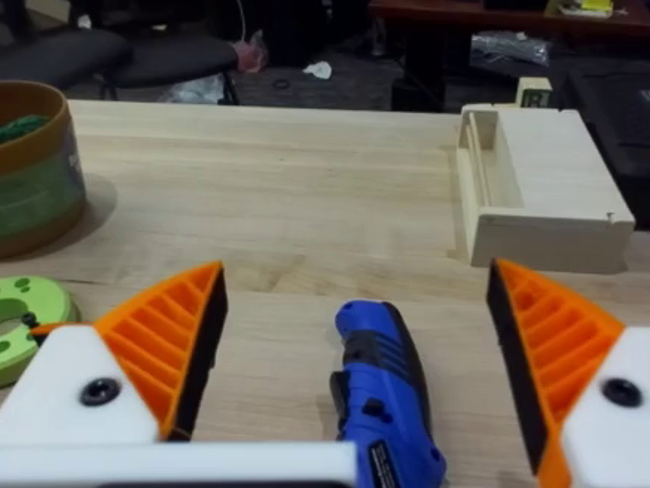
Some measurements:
How much distance lies between the surface at x=0, y=323 and the surface at x=296, y=75, point to point?
It's about 2.81 m.

Guess how far the surface at x=296, y=75 is from the lens.
I'd say 3.02 m.

Order the surface at x=176, y=92 and the surface at x=0, y=323 by distance to the camera: which is closest?
The surface at x=0, y=323 is closest.

What's the distance from my viewpoint to the surface at x=369, y=104?
2.72 m, roughly.

How far away from the viewer does the surface at x=327, y=82 sit?
2.94 m, roughly.

